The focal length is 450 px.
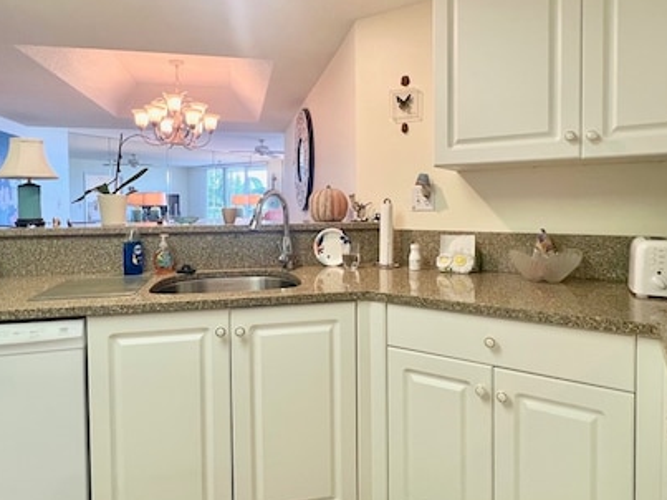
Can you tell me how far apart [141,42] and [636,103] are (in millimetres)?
2381

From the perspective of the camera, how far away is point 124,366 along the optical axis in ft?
4.51

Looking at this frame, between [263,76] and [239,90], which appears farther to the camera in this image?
[239,90]

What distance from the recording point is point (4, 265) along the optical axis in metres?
1.83

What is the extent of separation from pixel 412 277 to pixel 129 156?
706 centimetres

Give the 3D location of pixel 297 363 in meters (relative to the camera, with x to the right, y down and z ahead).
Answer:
(-0.12, 0.36, 1.50)

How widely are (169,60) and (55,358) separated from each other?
328 centimetres

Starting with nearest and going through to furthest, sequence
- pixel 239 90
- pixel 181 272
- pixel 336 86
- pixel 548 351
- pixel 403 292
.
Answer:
pixel 548 351 < pixel 403 292 < pixel 181 272 < pixel 336 86 < pixel 239 90

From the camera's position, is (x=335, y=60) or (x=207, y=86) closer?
(x=335, y=60)

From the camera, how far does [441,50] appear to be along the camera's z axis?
163cm

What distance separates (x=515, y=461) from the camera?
52.1 inches

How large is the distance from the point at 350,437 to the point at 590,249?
113 centimetres

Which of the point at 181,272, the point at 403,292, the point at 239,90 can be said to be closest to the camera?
the point at 403,292

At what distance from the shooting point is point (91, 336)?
1.35 m

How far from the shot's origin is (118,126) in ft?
17.2

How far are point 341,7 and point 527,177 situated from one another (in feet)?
3.79

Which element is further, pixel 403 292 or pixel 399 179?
pixel 399 179

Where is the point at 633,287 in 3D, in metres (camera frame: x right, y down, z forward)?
(0.96, 0.11, 1.44)

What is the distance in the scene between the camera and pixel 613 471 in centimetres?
118

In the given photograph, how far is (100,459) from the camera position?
4.56 ft

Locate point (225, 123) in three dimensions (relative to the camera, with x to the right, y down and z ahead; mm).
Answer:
(-1387, -1652, 5660)

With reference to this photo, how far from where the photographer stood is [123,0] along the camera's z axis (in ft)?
6.29

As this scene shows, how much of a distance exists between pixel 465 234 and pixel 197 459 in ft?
4.37
